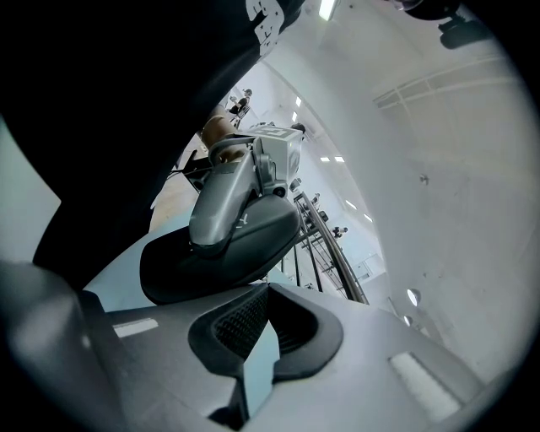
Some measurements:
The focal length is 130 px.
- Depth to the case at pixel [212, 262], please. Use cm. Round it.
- 8cm.
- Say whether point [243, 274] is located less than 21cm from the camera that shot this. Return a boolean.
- True
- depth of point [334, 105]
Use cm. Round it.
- 196cm.
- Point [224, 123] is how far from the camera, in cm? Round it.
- 17cm.
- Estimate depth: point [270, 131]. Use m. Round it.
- 0.15m.
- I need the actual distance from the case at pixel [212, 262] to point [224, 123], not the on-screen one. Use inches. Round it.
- 8in.
